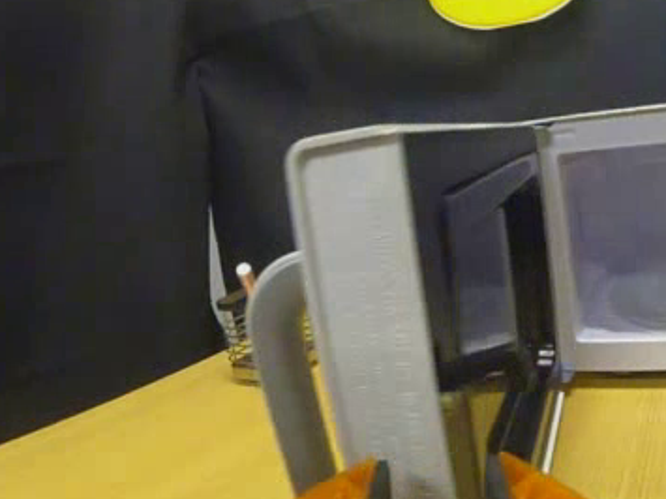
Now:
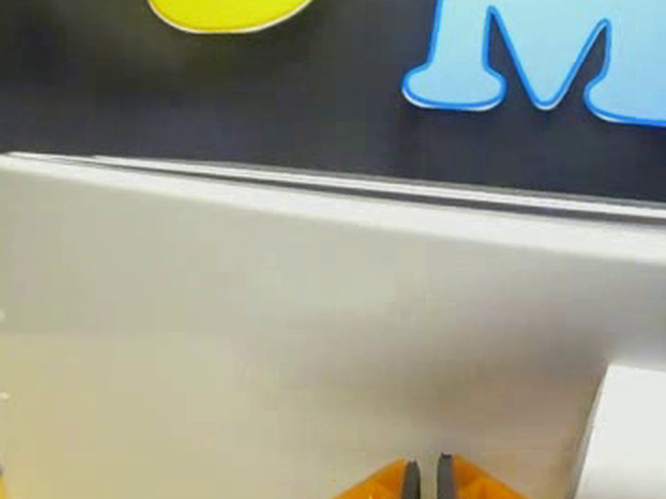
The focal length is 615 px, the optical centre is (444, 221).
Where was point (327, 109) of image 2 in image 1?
[619, 69]
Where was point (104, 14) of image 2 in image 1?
[400, 30]
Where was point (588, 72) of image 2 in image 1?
out of view
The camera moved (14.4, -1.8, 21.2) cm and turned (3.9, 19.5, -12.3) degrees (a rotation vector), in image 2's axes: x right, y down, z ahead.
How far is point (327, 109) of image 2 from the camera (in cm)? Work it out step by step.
Match in image 1: (619, 69)
Lens distortion: too large to triangulate
Depth ≈ 64.8 cm
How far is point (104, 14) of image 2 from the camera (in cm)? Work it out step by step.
Match in image 1: (400, 30)
Lens distortion: too large to triangulate
Depth ≈ 67.5 cm
